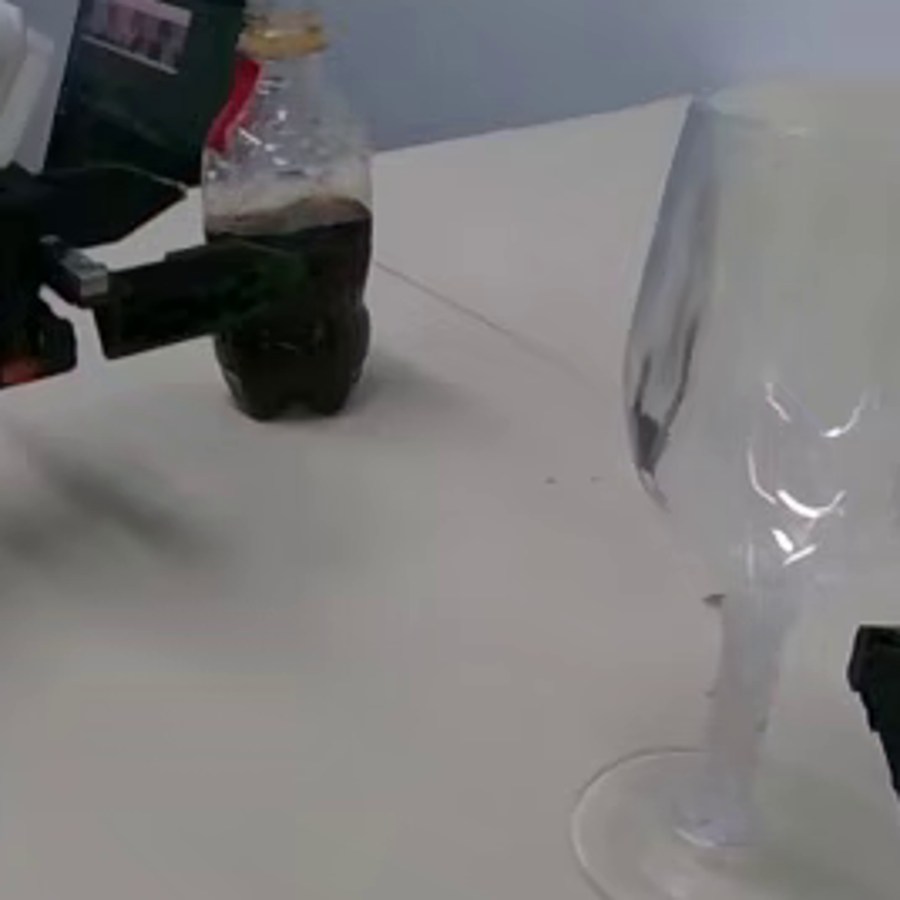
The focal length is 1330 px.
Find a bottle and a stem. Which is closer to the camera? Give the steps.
Bottle: at (283, 172), depth ≈ 45.4 cm
Stem: at (716, 814), depth ≈ 31.6 cm
Comparison: 31.6 < 45.4
Answer: stem
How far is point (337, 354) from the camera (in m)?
0.503
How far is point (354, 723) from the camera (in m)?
0.362
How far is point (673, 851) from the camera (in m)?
0.316
